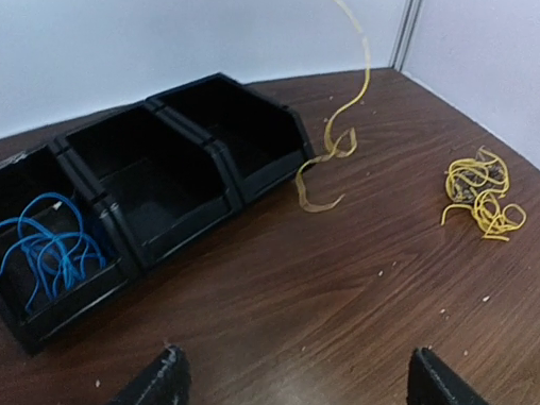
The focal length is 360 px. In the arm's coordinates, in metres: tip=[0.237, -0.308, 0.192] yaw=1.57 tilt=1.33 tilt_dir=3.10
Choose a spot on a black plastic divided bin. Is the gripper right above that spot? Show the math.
Black plastic divided bin: pixel (258, 134)
Going straight down, the gripper lands: below the image
Error right in the image ≈ -0.028 m
Error up in the image ≈ 0.361 m
Image right, in the arm's axes = (cos(yaw), sin(yaw)) = (cos(1.57), sin(1.57)) = (0.001, 1.000)
Image up, in the arm's axes = (-sin(yaw), cos(yaw)) = (-1.000, 0.001)
Move = error right × image right + error up × image up = -0.028 × (0.001, 1.000) + 0.361 × (-1.000, 0.001) = (-0.361, -0.028) m
Target = tip + move = (0.237, -0.308) + (-0.361, -0.028) = (-0.124, -0.336) m
Distance to move = √((-0.361)² + (-0.028)²) = 0.362 m
Lined up (within 0.02 m)? 0.362 ≥ 0.02, so no
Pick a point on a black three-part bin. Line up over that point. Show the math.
Black three-part bin: pixel (156, 172)
Going straight down, the gripper lands: below the image
Error right in the image ≈ -0.146 m
Error up in the image ≈ 0.291 m
Image right, in the arm's axes = (cos(yaw), sin(yaw)) = (cos(1.57), sin(1.57)) = (0.001, 1.000)
Image up, in the arm's axes = (-sin(yaw), cos(yaw)) = (-1.000, 0.001)
Move = error right × image right + error up × image up = -0.146 × (0.001, 1.000) + 0.291 × (-1.000, 0.001) = (-0.291, -0.146) m
Target = tip + move = (0.237, -0.308) + (-0.291, -0.146) = (-0.054, -0.454) m
Distance to move = √((-0.291)² + (-0.146)²) = 0.326 m
Lined up to begin with (within 0.02 m)? 0.326 ≥ 0.02, so no
